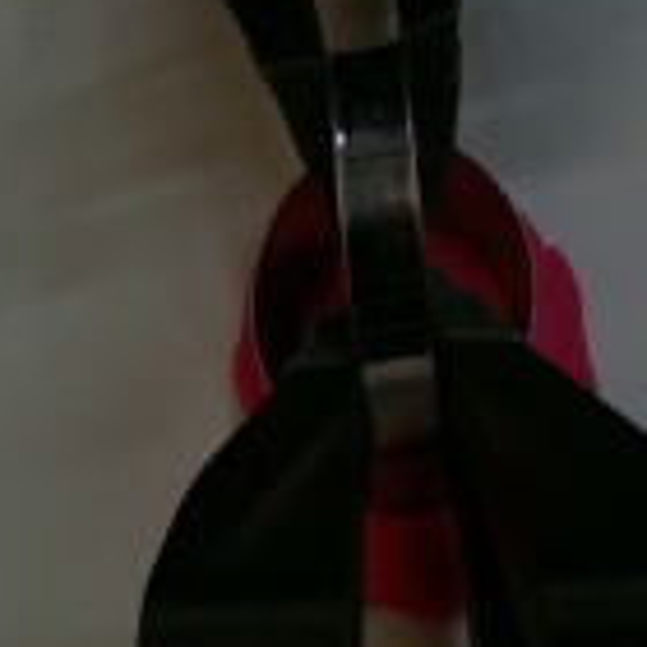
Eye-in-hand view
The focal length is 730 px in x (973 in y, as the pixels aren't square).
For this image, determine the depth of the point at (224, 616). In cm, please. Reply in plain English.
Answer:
The estimated depth of the point at (224, 616) from the camera is 7.2 cm.
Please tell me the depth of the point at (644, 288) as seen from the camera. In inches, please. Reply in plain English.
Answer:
Relative to the camera, the point at (644, 288) sits at a depth of 6.1 in.
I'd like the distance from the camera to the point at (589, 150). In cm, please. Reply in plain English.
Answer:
The distance between the lens and the point at (589, 150) is 16.2 cm.
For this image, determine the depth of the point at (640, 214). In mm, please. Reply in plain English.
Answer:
Measured from the camera, the point at (640, 214) is 157 mm away.
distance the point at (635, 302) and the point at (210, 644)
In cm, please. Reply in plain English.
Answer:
Measured point to point, the point at (635, 302) and the point at (210, 644) are 11.7 cm apart.
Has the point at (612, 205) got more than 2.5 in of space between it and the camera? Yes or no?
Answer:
Yes.
